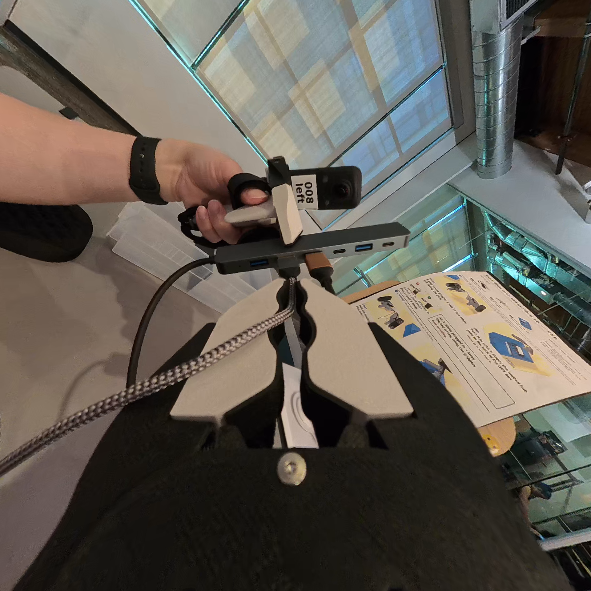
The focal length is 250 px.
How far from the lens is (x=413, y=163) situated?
3.244m

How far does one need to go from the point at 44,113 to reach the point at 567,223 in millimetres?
3445

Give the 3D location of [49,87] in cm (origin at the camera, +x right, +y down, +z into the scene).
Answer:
(-171.4, -144.4, 172.5)

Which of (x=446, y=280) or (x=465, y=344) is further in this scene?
(x=446, y=280)

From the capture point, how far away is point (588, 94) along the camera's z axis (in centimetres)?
229.7

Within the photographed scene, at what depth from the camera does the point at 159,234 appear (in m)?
0.375

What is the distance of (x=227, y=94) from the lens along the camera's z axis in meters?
2.309

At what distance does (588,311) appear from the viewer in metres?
3.120

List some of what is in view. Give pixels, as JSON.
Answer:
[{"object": "braided cable", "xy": [196, 364]}]

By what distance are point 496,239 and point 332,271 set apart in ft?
15.727

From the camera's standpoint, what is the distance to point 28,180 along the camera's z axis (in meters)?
0.235

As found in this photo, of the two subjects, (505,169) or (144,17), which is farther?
(505,169)

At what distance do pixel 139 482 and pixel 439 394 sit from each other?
0.076m

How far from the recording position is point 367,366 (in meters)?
0.078

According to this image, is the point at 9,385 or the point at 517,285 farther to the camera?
the point at 517,285

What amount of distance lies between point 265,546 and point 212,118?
9.837 ft

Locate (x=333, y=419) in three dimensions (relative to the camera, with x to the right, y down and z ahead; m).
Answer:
(0.011, 0.035, 0.069)

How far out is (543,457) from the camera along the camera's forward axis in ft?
13.359
